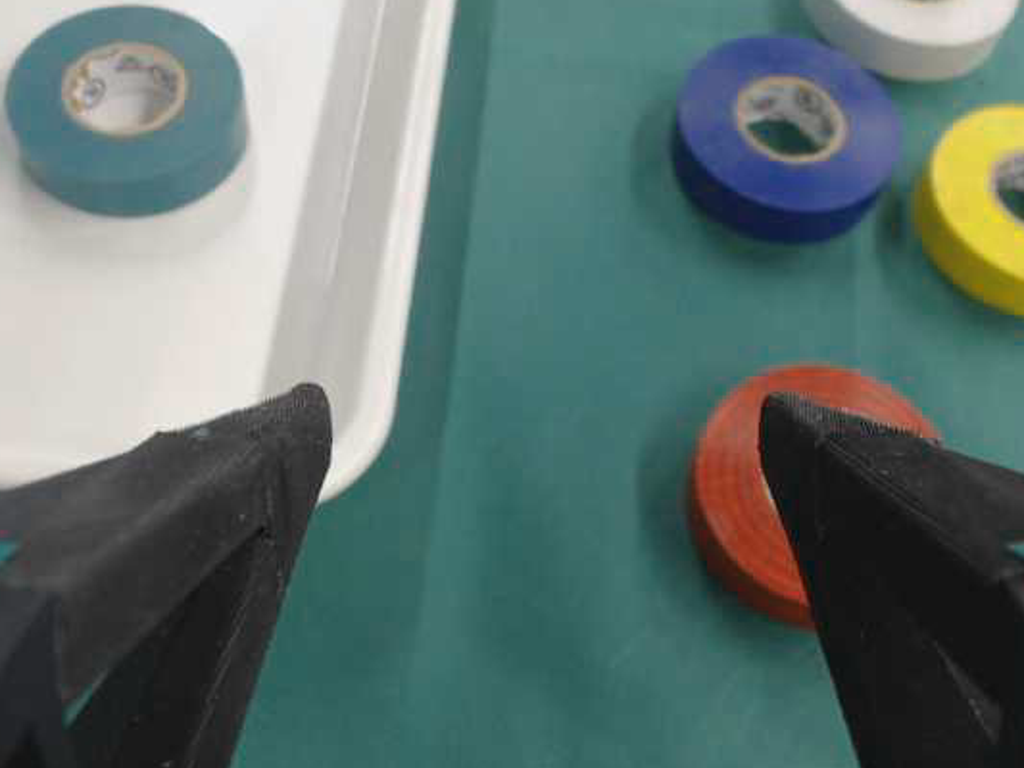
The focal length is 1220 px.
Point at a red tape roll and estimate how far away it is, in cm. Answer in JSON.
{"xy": [734, 519], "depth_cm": 32.8}
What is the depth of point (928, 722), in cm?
12.6
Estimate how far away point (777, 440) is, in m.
0.16
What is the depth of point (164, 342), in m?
0.35
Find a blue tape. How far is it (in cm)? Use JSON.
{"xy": [773, 198], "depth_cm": 38.3}
